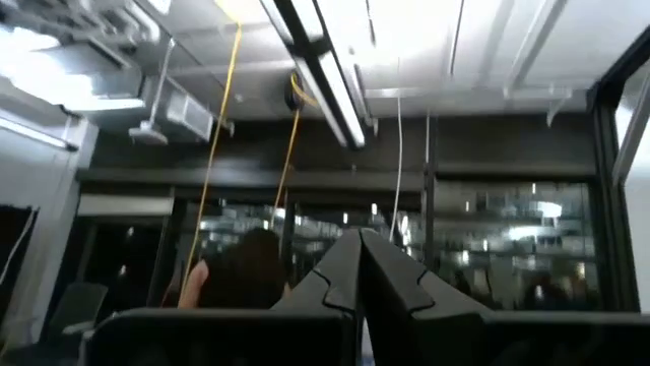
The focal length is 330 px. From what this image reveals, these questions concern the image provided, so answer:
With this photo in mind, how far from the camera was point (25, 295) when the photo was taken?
332.8 cm

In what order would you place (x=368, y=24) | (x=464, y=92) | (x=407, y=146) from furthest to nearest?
(x=407, y=146), (x=464, y=92), (x=368, y=24)

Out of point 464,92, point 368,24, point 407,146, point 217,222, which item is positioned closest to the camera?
point 368,24

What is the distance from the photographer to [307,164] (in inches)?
126.56

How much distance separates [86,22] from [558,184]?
145.52 inches

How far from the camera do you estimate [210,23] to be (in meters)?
2.10

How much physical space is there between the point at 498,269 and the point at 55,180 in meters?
4.56

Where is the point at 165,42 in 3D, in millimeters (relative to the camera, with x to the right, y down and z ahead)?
(-1135, -1004, 2268)

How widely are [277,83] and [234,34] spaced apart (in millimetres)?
581

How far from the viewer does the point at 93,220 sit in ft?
12.27

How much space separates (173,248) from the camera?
348.4 centimetres

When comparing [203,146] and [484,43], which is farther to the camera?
[203,146]

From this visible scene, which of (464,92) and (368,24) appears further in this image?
(464,92)

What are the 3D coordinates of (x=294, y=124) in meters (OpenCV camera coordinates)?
(-0.343, -0.624, 3.310)

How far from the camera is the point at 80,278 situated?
364.4cm

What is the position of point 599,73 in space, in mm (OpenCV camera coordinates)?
(1941, -807, 2324)

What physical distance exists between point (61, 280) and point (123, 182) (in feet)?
4.32

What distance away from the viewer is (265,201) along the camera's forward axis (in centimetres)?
331.4

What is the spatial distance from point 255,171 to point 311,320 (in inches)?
132.96

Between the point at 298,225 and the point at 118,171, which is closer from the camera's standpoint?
the point at 298,225

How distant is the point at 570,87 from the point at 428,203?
1.40m

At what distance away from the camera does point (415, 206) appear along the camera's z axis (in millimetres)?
2956

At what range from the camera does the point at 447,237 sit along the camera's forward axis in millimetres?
2953
